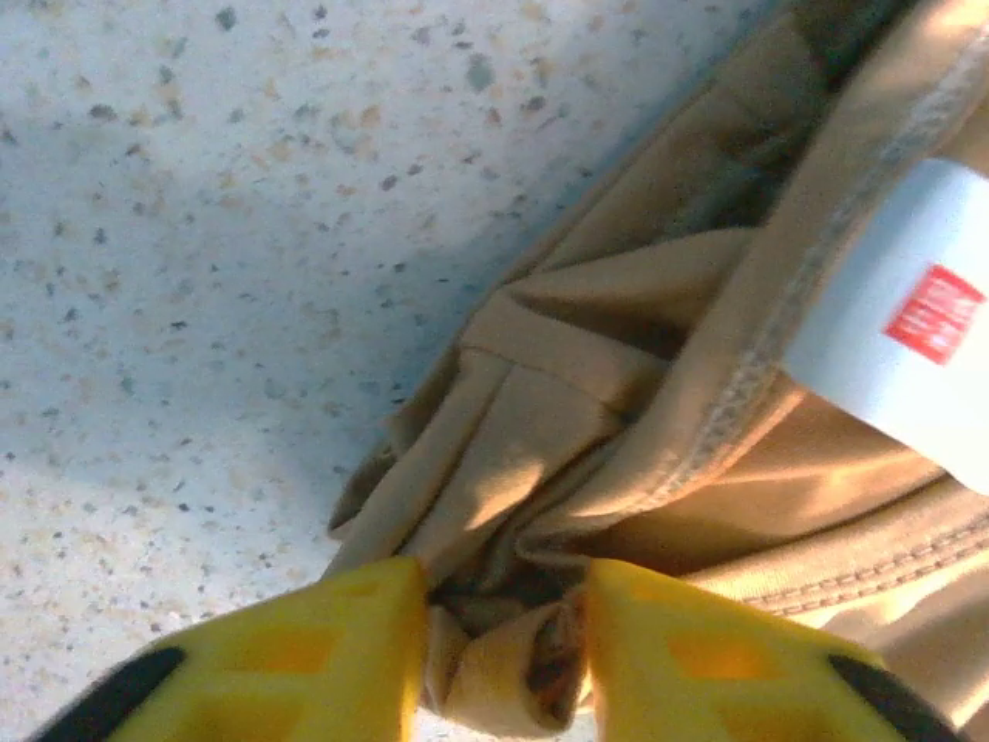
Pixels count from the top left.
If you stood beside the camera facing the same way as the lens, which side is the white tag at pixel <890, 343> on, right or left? Right.
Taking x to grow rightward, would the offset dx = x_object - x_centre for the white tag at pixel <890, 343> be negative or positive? Positive.
